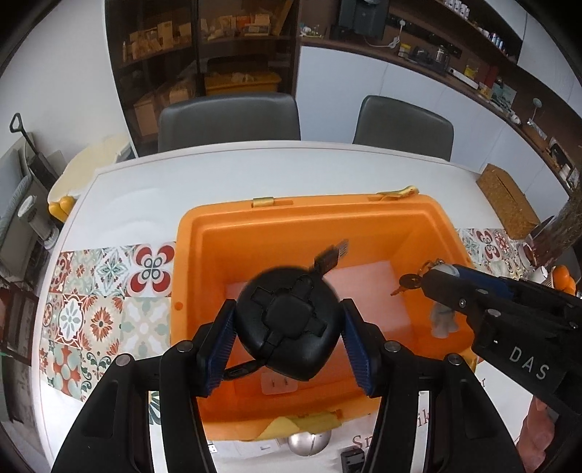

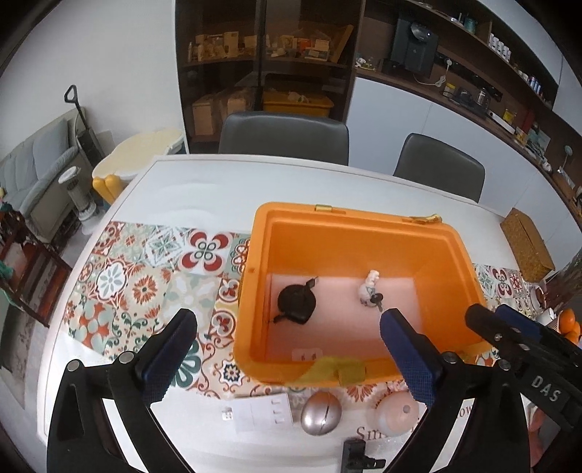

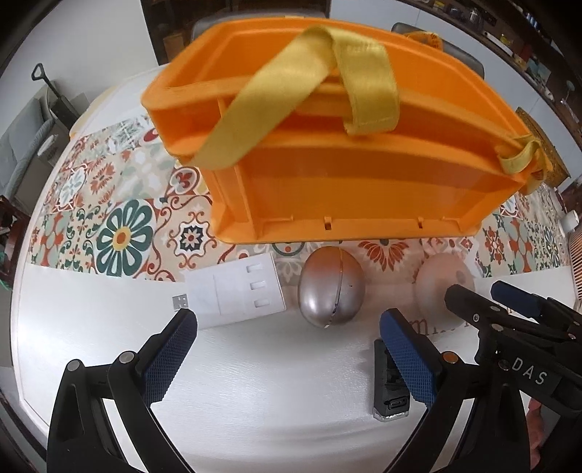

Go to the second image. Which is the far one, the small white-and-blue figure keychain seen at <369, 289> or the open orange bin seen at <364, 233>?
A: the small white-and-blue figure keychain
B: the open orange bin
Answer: A: the small white-and-blue figure keychain
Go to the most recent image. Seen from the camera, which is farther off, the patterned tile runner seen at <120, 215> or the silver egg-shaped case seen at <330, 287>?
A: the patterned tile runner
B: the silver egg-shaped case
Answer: A: the patterned tile runner
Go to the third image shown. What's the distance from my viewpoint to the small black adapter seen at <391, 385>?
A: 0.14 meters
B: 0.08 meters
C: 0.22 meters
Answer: A: 0.14 meters
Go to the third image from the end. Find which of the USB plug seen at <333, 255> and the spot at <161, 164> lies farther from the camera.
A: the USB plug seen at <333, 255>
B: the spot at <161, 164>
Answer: B: the spot at <161, 164>
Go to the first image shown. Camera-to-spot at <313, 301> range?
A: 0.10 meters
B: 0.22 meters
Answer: A: 0.10 meters
